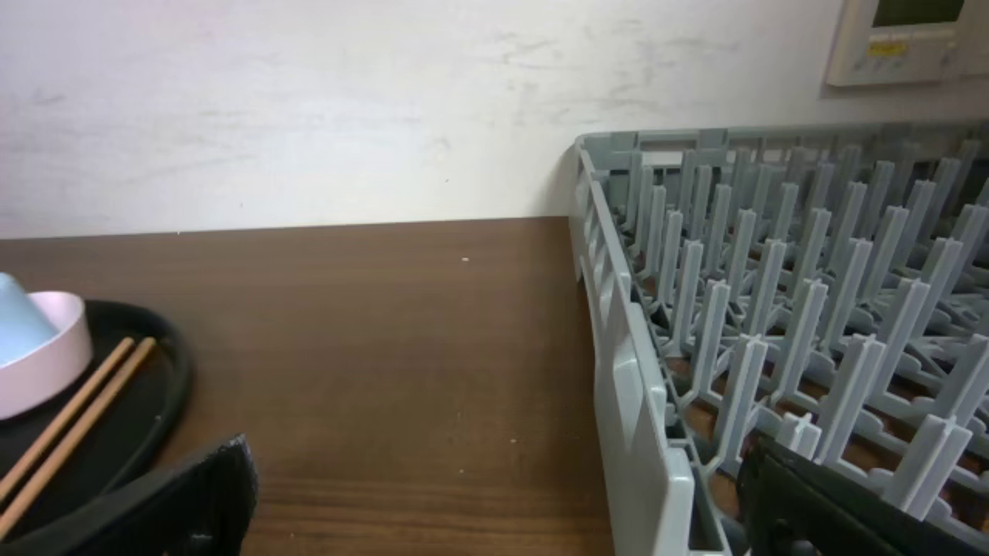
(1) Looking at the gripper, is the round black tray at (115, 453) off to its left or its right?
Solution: left
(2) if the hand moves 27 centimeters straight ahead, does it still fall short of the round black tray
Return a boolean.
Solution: false
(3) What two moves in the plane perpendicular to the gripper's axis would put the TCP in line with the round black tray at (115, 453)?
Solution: 24.3 centimeters to the left and 16.6 centimeters down
